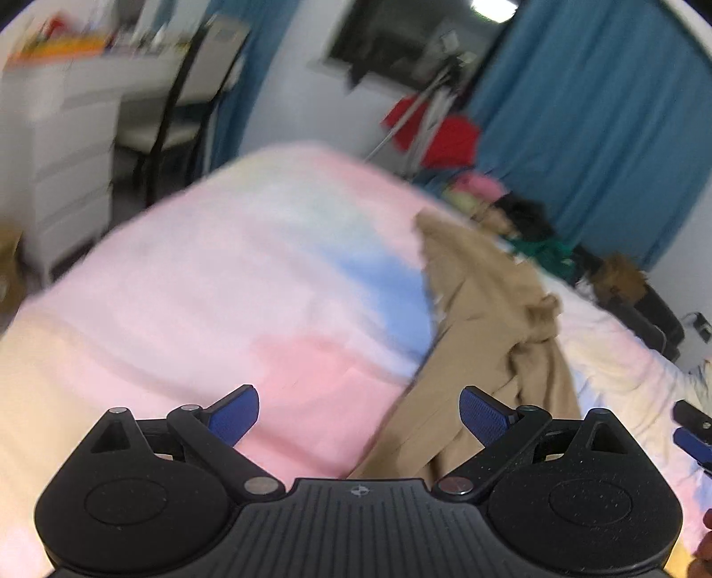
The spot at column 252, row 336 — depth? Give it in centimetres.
26.3 cm
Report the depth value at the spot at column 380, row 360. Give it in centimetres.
30.2 cm
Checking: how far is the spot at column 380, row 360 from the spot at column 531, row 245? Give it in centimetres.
123.1 cm
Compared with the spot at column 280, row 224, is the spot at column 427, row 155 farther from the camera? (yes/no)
yes
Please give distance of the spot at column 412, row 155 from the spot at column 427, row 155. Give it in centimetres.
22.4 cm
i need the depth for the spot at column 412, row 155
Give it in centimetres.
107.0 cm
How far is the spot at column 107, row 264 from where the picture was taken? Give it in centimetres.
24.3 cm
